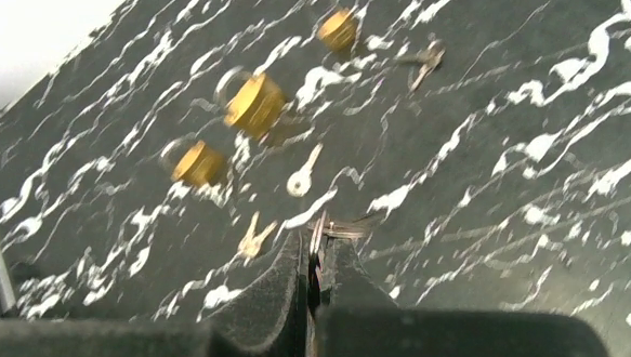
Relative to the camera, the surface at (460, 220) sits at a depth of 32.3 cm.
The range from the camera to the surface at (395, 171) is 35.3 cm.
As the crow flies, the surface at (311, 80) to the surface at (188, 197) is 14.9 cm.
